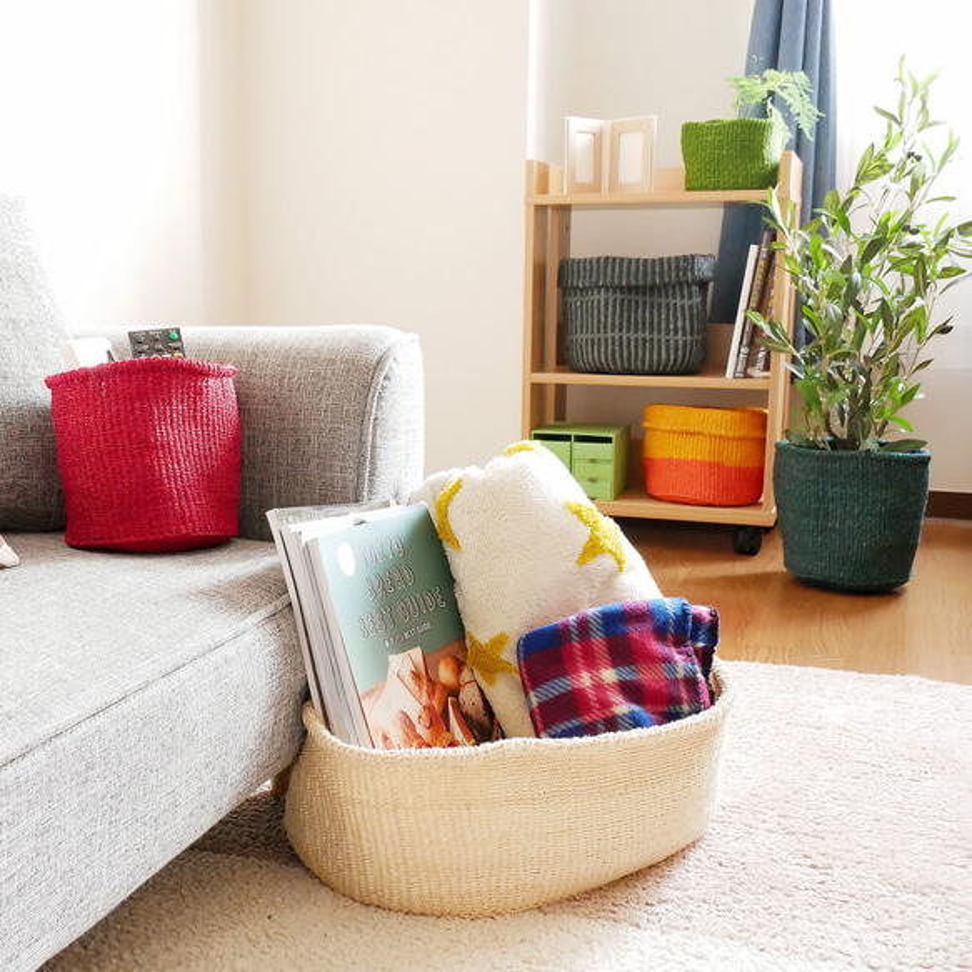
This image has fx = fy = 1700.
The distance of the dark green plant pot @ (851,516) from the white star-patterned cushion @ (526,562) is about 1.2 meters.
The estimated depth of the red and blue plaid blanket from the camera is 1.9 meters.
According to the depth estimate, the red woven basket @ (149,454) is 1.9 meters from the camera.
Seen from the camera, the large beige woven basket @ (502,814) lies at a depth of 1.8 meters.
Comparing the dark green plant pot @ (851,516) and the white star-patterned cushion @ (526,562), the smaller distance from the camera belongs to the white star-patterned cushion.
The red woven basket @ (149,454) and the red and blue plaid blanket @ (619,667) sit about 0.6 meters from each other.
